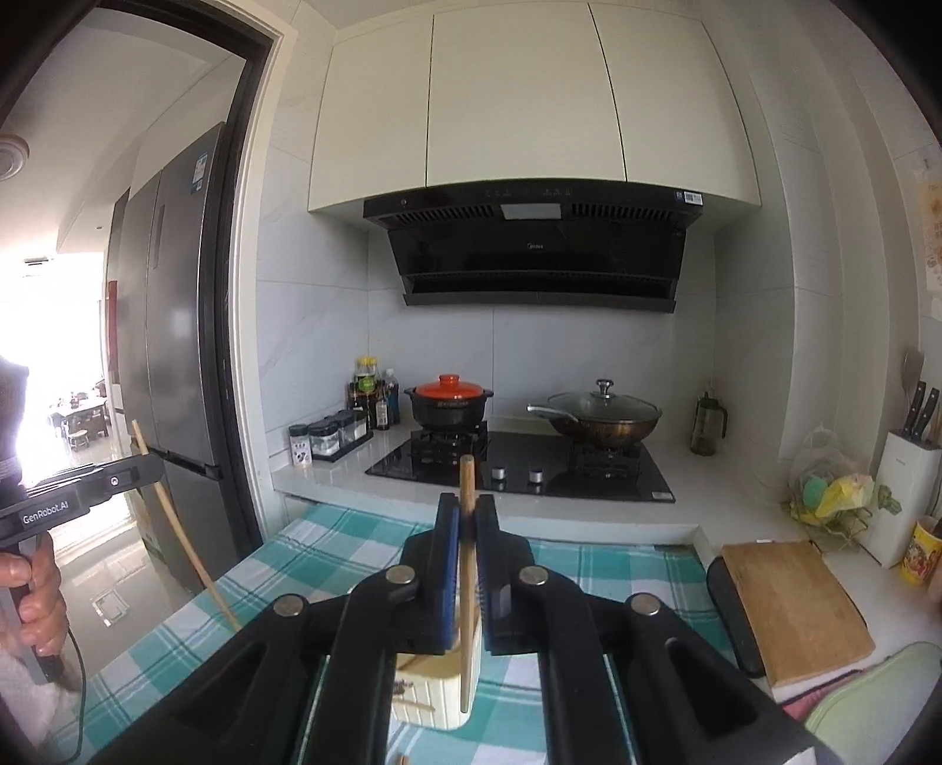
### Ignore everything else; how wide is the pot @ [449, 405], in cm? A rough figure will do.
About 20 centimeters.

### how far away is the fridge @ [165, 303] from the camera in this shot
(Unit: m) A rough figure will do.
About 0.81 meters.

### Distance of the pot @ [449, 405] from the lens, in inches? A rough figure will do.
About 37 inches.

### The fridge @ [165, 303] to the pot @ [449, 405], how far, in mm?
About 964 millimeters.

